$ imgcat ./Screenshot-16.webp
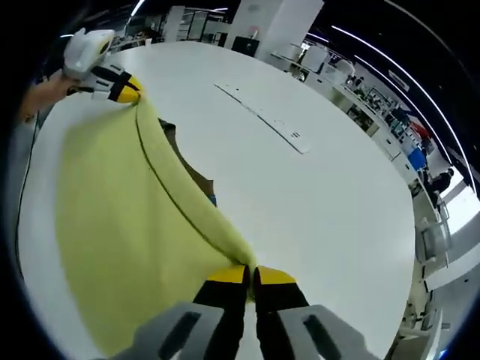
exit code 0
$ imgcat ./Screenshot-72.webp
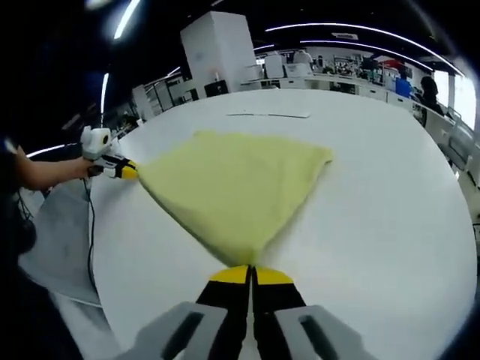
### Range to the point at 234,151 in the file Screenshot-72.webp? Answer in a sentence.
Looking through the camera, the point at 234,151 in the file Screenshot-72.webp is about 28.5 centimetres away.

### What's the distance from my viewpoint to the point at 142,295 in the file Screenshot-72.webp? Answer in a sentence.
The estimated depth of the point at 142,295 in the file Screenshot-72.webp from the camera is 11.7 centimetres.

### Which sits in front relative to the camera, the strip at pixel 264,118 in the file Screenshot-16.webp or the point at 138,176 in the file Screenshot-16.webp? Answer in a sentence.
Of the strip at pixel 264,118 in the file Screenshot-16.webp and the point at 138,176 in the file Screenshot-16.webp, nearest the camera position is the point at 138,176 in the file Screenshot-16.webp.

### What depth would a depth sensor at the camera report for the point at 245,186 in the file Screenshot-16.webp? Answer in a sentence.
The camera is separated from the point at 245,186 in the file Screenshot-16.webp by 18.9 centimetres.

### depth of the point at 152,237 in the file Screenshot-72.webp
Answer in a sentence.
From where the picture was taken, the point at 152,237 in the file Screenshot-72.webp is about 17.8 centimetres away.

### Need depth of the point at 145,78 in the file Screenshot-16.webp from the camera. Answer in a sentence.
In camera coordinates, the point at 145,78 in the file Screenshot-16.webp has a depth of 29.1 centimetres.

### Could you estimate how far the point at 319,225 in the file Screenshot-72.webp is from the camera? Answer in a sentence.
As far as I can tell, the point at 319,225 in the file Screenshot-72.webp is 14.9 centimetres from the camera.

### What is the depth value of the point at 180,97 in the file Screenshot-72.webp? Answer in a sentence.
The camera is separated from the point at 180,97 in the file Screenshot-72.webp by 496.4 centimetres.

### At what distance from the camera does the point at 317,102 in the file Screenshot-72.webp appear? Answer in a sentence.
In camera coordinates, the point at 317,102 in the file Screenshot-72.webp has a depth of 50.7 centimetres.

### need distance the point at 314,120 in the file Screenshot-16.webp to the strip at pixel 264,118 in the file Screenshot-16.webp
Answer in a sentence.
Taking depth into account, the point at 314,120 in the file Screenshot-16.webp and the strip at pixel 264,118 in the file Screenshot-16.webp are 18.2 centimetres apart.

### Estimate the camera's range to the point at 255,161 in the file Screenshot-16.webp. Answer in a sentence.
The estimated depth of the point at 255,161 in the file Screenshot-16.webp from the camera is 21.8 centimetres.

